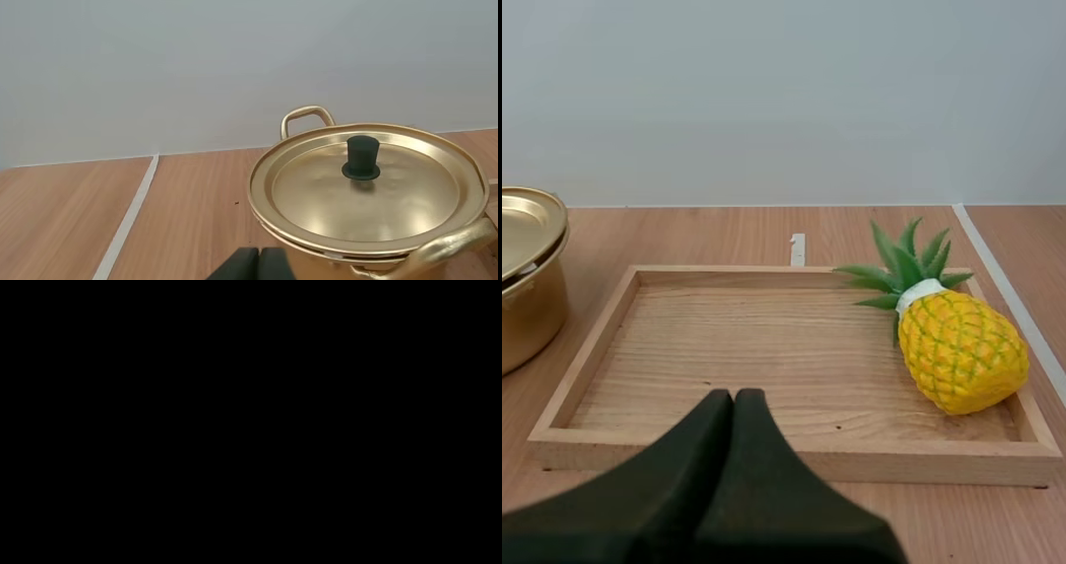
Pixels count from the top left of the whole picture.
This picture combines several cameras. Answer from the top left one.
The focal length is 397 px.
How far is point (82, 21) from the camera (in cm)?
40.1
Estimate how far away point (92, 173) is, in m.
0.457
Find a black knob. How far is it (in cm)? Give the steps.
Location: (362, 157)
Edge pixels: (360, 135), (360, 179)
Size in the image = 179 - 135 = 44 px
True size ≈ 3.1 cm
Distance from the camera = focal length · true size / size in the image = 397 · 3.1 / 44 = 28.0 cm
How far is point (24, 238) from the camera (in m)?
0.360
